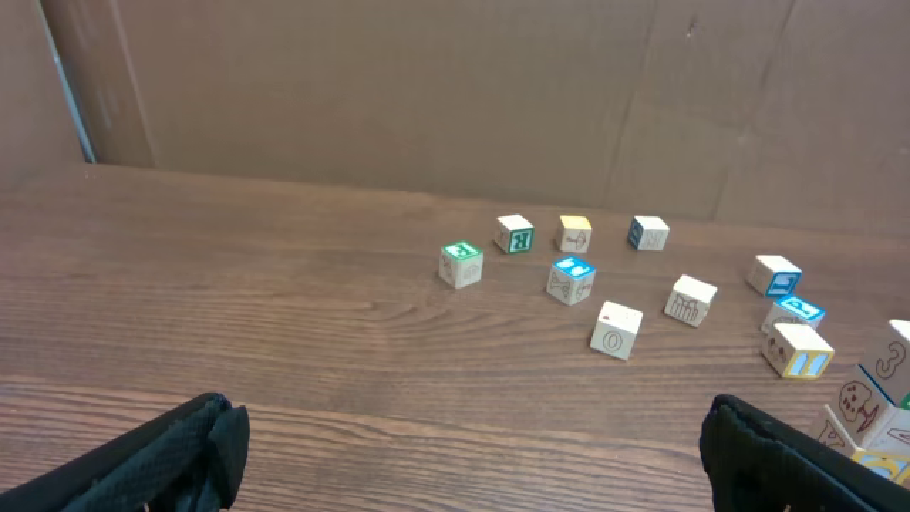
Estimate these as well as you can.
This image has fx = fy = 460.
The pale cube at (617,326) is approximately 1.1 in in width.
